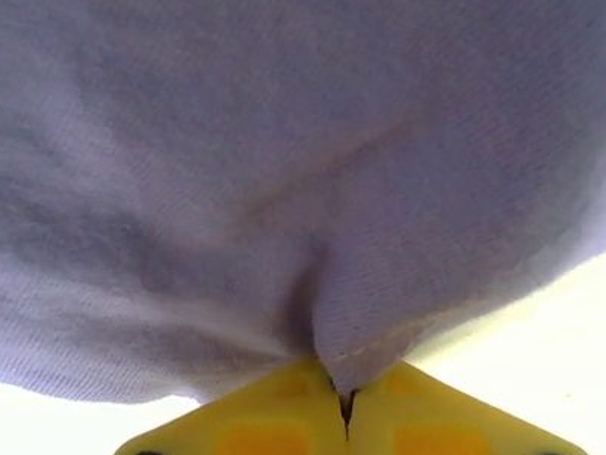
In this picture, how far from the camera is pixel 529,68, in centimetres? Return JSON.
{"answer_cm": 5.4}

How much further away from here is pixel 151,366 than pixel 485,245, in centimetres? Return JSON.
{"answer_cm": 2.1}

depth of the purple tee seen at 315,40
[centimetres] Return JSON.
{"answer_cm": 5.5}

